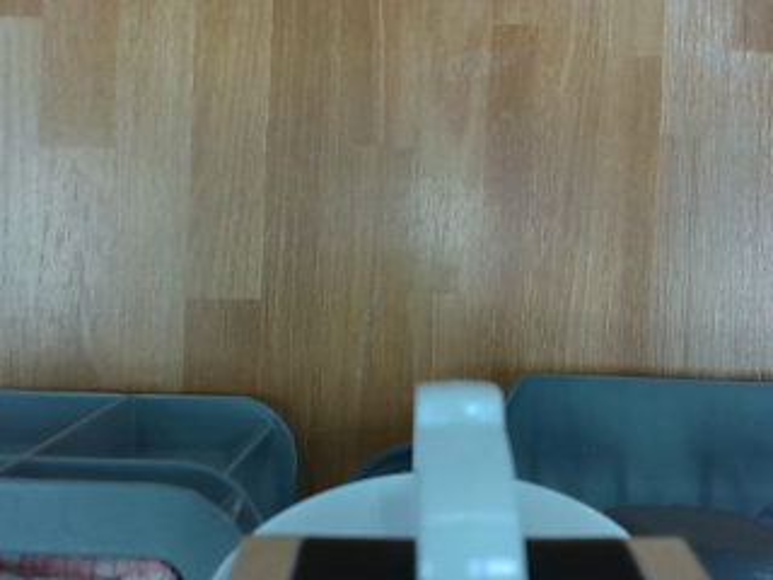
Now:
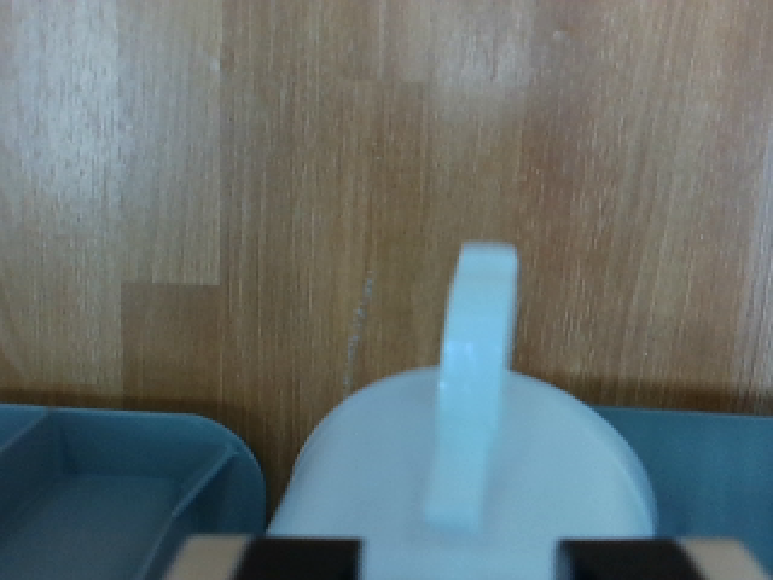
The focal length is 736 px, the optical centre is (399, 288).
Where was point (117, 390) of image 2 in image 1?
[178, 386]
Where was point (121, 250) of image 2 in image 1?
[187, 273]
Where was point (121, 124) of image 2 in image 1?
[192, 180]
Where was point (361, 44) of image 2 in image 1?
[366, 122]
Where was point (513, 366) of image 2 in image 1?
[485, 356]
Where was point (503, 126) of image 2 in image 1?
[469, 177]
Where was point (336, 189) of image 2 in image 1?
[350, 224]
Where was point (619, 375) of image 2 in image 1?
[565, 362]
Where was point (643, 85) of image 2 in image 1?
[566, 147]
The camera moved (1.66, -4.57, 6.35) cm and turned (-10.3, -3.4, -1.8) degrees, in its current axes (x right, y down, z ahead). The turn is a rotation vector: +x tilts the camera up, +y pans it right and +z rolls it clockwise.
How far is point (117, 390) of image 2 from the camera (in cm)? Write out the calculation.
Match in image 1: (178, 386)
Lens distortion: small
Without the rotation = (178, 386) rotated by (10.3, 3.4, 1.8) degrees = (225, 246)
Parallax in y = 246 − 390 = -144 px
Pixels from centre = 246 − 288 = -42 px
Depth = (focal length × move down − pixels from centre × move ahead) / parallax = (736 × (-4.57) − (-42) × 6.35) / (-144) = (-3363.52 − (-266.7)) / (-144) = -3096.82 / (-144) = 21.5 cm
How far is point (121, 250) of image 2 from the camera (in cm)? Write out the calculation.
Match in image 1: (187, 273)
Lens distortion: small
Without the rotation = (187, 273) rotated by (10.3, 3.4, 1.8) degrees = (232, 134)
Parallax in y = 134 − 250 = -116 px
Pixels from centre = 134 − 288 = -154 px
Depth = (focal length × move down − pixels from centre × move ahead) / parallax = (736 × (-4.57) − (-154) × 6.35) / (-116) = (-3363.52 − (-977.9)) / (-116) = -2385.62 / (-116) = 20.6 cm
